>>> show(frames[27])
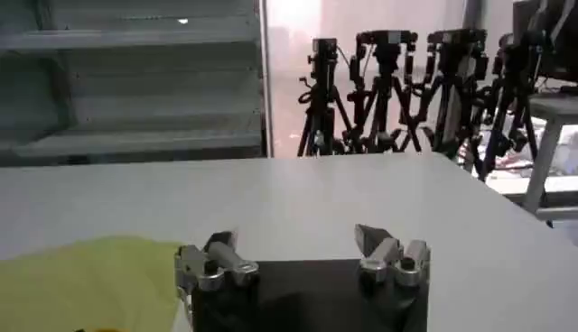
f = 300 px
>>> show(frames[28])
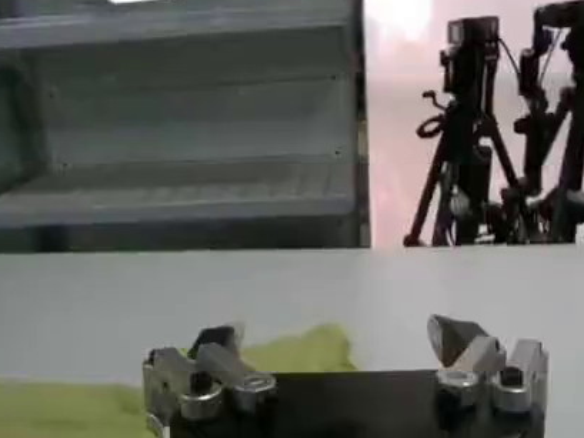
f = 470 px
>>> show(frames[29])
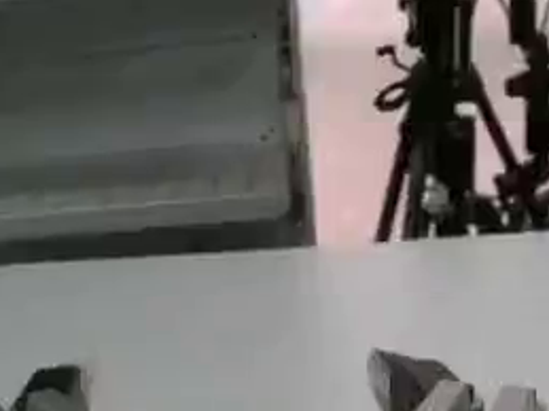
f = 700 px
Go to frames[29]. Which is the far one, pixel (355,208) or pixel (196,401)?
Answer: pixel (355,208)
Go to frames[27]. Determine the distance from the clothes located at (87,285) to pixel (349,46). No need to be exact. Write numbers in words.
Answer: one hundred fifty-two centimetres
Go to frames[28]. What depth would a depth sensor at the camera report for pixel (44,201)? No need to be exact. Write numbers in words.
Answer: one hundred fourteen centimetres
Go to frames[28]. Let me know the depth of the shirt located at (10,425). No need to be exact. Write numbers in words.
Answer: thirty-two centimetres
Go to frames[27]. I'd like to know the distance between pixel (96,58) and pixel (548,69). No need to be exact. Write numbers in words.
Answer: two hundred one centimetres
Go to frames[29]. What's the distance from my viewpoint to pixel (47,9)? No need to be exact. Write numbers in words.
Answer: one hundred thirty-five centimetres
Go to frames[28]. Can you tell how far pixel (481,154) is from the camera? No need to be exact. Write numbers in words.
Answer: ninety-two centimetres
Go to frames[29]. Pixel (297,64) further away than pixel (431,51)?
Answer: yes
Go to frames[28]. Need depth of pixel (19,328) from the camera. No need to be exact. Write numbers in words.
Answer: forty-five centimetres
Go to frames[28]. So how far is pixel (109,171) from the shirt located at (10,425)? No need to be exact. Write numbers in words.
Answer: one hundred ten centimetres
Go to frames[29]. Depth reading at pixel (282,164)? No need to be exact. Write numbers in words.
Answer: one hundred twenty-two centimetres
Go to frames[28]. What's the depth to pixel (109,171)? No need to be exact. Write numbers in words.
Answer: one hundred thirty-four centimetres
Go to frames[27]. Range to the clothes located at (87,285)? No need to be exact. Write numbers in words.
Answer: thirty-four centimetres
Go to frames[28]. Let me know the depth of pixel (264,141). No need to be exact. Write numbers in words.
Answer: one hundred thirty-two centimetres
